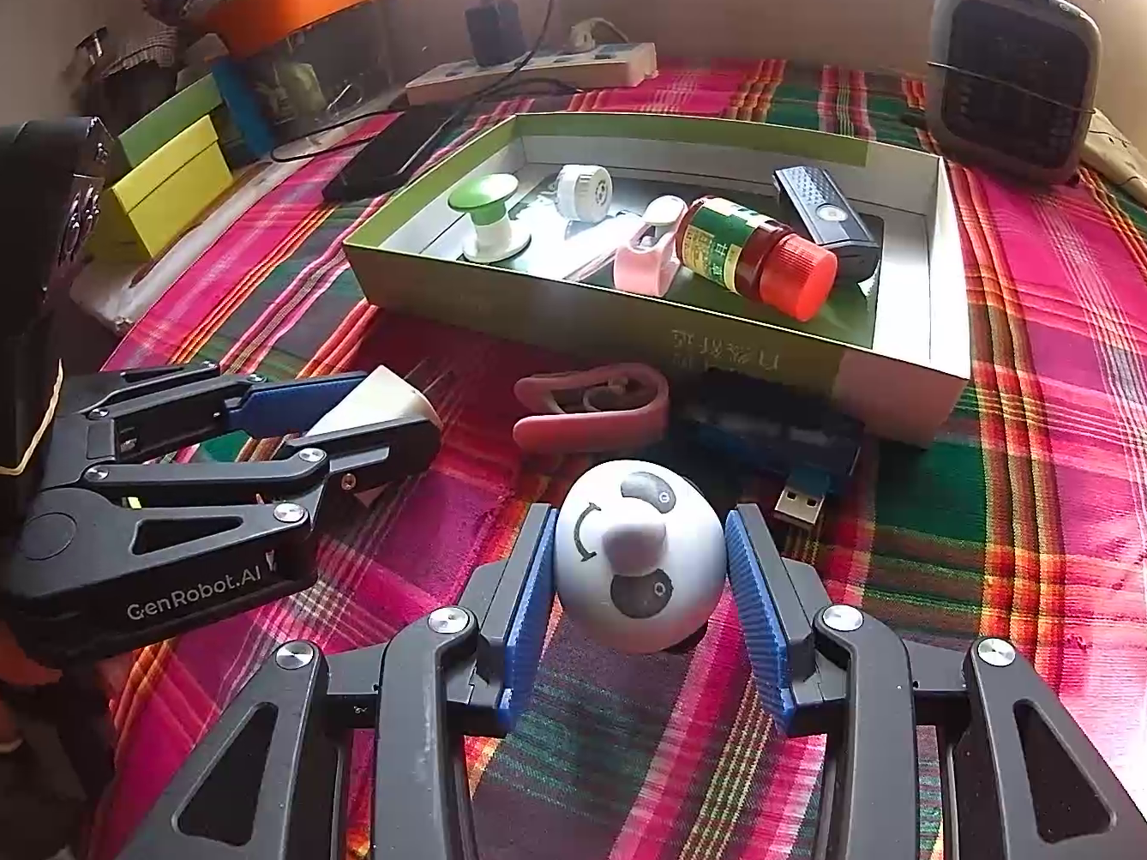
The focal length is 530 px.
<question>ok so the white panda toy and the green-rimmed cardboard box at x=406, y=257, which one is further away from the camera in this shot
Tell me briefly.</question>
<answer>The green-rimmed cardboard box is further away.</answer>
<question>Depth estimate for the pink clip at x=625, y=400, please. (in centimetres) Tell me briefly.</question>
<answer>It's 16.0 centimetres away.</answer>
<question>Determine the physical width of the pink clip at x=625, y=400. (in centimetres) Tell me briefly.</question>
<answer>2.5 centimetres, roughly.</answer>
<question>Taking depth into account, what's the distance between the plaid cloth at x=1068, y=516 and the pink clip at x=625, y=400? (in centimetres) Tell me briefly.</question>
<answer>My estimate is 15.2 centimetres.</answer>
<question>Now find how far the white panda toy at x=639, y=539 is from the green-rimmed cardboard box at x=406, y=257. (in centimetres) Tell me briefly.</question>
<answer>About 14.5 centimetres, straight-line.</answer>
